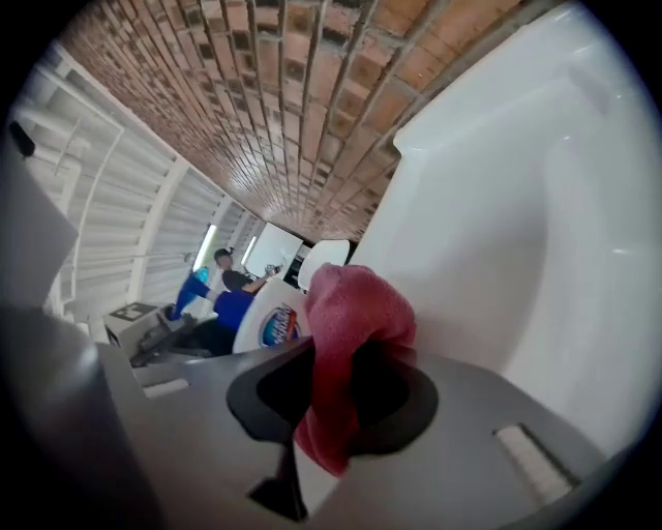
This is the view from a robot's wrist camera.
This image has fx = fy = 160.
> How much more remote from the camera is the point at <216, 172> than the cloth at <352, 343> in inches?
43.0 in
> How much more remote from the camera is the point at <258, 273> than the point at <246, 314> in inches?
123.8 in
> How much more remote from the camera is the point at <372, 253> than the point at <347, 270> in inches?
4.2 in
